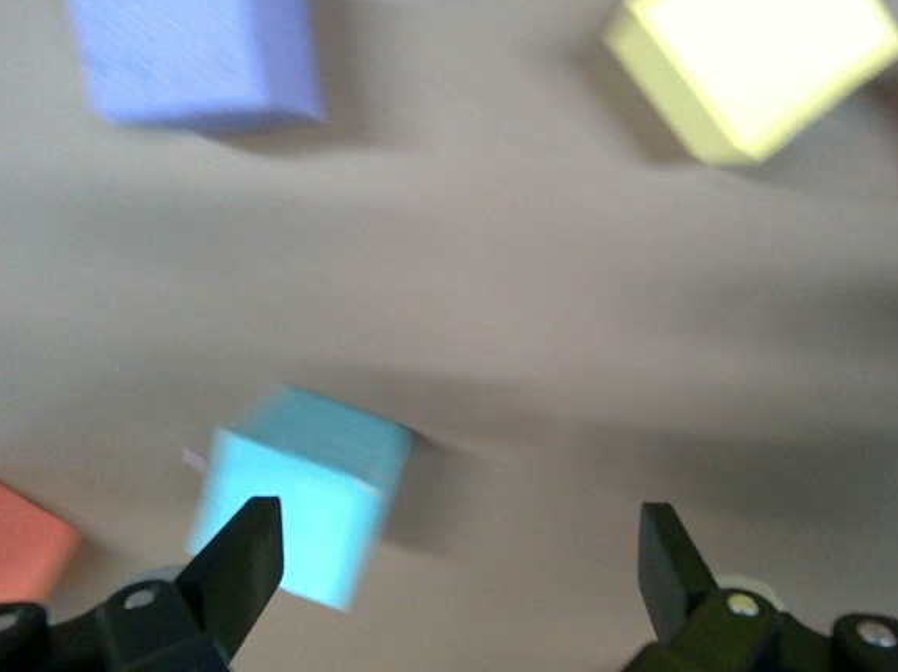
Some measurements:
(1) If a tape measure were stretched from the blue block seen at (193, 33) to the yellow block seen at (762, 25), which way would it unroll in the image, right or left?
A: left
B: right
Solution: B
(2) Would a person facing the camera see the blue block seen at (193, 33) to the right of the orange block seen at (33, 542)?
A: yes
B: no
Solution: B
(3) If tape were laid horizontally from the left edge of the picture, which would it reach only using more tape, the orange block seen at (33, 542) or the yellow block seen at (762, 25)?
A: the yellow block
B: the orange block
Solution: A
